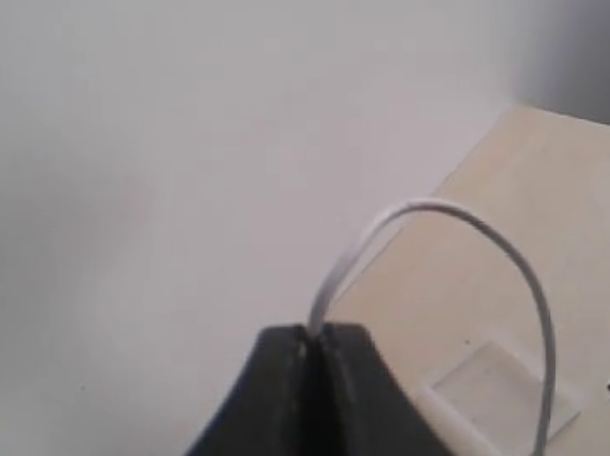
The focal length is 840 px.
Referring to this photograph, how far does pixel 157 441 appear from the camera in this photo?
745 mm

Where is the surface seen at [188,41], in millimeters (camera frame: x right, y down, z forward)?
(-85, -136, 603)

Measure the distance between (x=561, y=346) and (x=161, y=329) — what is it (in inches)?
14.70

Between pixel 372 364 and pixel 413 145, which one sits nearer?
pixel 372 364

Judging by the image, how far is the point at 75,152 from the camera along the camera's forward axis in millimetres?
563

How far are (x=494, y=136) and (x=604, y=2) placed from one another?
0.293m

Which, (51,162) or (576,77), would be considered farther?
(576,77)

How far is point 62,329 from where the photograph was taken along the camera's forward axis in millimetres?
613

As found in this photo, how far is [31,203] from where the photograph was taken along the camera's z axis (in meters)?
0.552

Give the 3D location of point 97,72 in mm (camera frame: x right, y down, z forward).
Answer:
(-138, -104, 553)

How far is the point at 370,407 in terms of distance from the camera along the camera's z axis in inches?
3.69

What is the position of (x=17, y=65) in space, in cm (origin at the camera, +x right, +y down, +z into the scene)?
(-17.5, -9.9, 50.6)

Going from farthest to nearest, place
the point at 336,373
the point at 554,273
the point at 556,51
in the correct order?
the point at 556,51 > the point at 554,273 > the point at 336,373

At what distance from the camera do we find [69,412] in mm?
649

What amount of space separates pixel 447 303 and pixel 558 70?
1.435 feet

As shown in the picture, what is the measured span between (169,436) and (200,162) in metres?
0.256

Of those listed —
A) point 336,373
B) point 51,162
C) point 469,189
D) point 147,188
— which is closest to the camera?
point 336,373

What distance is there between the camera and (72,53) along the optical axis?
1.747 feet

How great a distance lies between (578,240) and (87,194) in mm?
537

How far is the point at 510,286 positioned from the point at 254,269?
0.273 meters

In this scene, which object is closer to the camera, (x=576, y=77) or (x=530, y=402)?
(x=530, y=402)

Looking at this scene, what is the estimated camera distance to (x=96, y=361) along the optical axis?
25.65 inches

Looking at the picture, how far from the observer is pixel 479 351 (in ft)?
2.669
